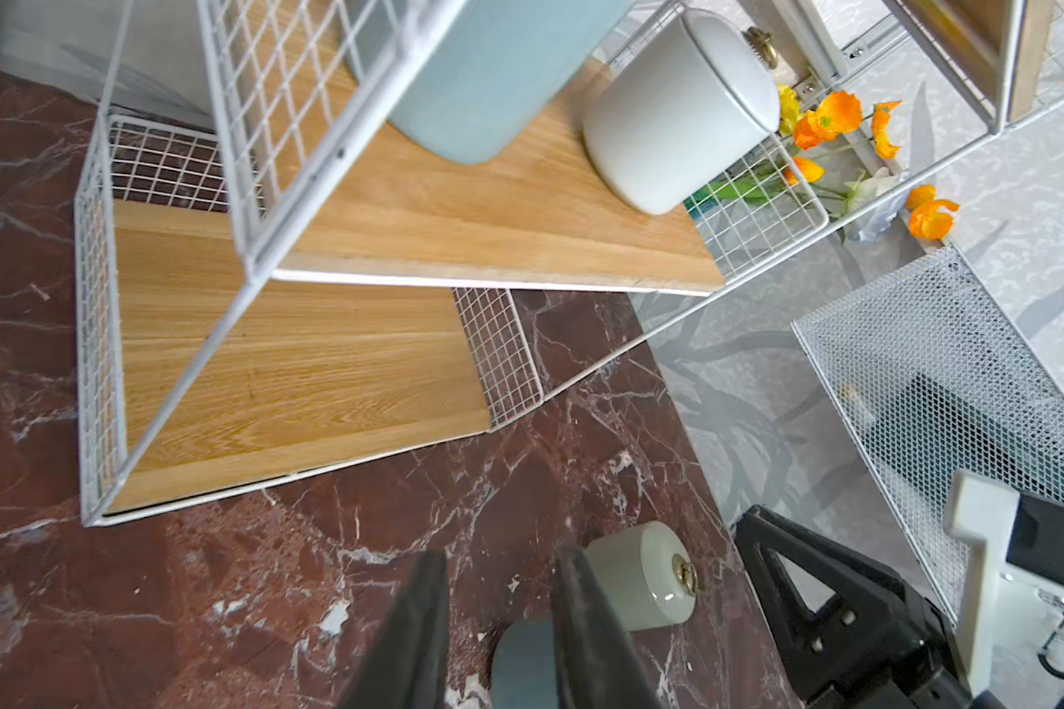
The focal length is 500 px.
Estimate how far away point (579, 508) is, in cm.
51.9
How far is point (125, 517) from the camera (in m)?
0.27
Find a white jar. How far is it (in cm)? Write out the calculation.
Position in the image: (686, 110)
Endpoints: (634, 58), (722, 170)
Apparent size = sqrt((722 - 634)**2 + (170 - 58)**2) = 142 px
Actual size ~ 7.2 cm
Distance from the camera = focal length * actual size / apparent size = 500 * 7.2 / 142 = 25.4 cm
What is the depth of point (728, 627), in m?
0.59
